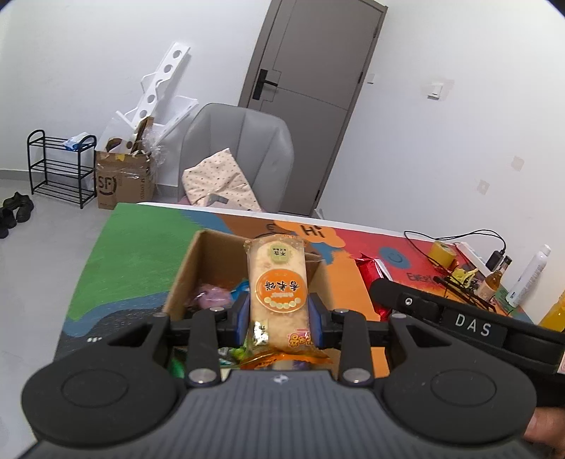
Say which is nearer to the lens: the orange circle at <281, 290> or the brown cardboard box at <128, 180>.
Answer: orange circle
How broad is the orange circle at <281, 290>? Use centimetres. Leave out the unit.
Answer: 2.9
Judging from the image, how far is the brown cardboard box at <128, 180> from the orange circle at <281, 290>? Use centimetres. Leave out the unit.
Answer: 168.0
